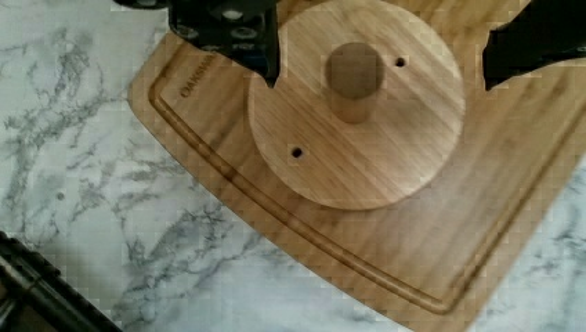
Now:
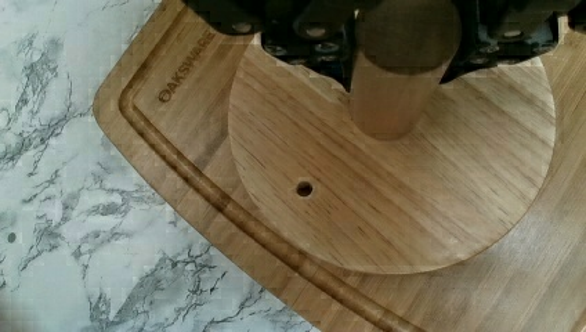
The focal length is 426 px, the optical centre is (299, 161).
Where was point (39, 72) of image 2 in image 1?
[73, 62]
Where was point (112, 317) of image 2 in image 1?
[146, 256]
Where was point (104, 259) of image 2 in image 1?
[138, 213]
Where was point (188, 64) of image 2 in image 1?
[203, 68]
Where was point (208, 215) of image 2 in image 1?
[221, 183]
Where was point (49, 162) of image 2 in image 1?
[87, 137]
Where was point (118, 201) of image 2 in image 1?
[147, 170]
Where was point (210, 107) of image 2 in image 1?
[221, 102]
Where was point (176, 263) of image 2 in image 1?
[195, 217]
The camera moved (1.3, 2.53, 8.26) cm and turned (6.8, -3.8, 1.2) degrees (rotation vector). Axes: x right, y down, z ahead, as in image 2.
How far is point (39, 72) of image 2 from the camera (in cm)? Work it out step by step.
Match in image 1: (73, 62)
Lens distortion: small
Without the rotation = (73, 62) rotated by (-6.8, 3.8, -1.2) degrees = (111, 121)
Disparity in x = 111 − 39 = 72 px
Pixels from centre = 111 − 299 = -188 px
Depth = (focal length × move right − pixels from centre × move ahead) ÷ disparity = (426 × 1.3 − (-188) × 8.26) ÷ 72 = (553.8 − (-1552.88)) ÷ 72 = 2106.68 ÷ 72 = 29.3 cm
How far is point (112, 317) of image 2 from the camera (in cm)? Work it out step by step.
Match in image 1: (146, 256)
Lens distortion: small
Without the rotation = (146, 256) rotated by (-6.8, 3.8, -1.2) degrees = (175, 311)
Disparity in x = 175 − 112 = 63 px
Pixels from centre = 175 − 299 = -124 px
Depth = (focal length × move right − pixels from centre × move ahead) ÷ disparity = (426 × 1.3 − (-124) × 8.26) ÷ 63 = (553.8 − (-1024.24)) ÷ 63 = 1578.04 ÷ 63 = 25.0 cm
